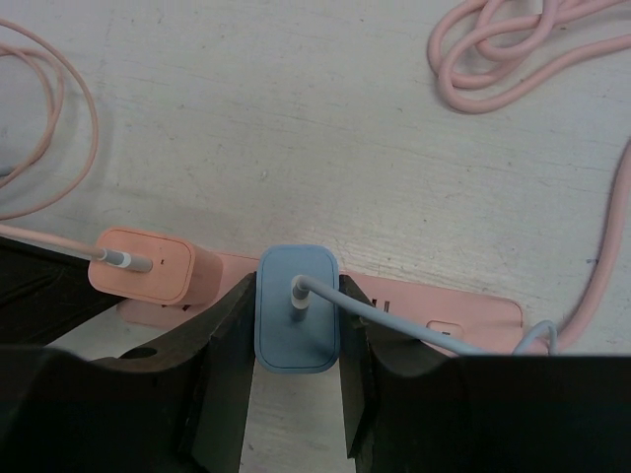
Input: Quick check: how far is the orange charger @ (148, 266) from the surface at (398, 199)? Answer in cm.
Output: It comes to 14.0 centimeters.
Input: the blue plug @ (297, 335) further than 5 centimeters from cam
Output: Yes
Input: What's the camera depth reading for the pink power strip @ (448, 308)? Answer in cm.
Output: Estimated at 18.6 centimeters.
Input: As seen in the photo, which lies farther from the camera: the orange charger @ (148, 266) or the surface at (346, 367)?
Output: The orange charger @ (148, 266), it's more distant.
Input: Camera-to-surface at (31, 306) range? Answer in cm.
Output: That's 15.6 centimeters.
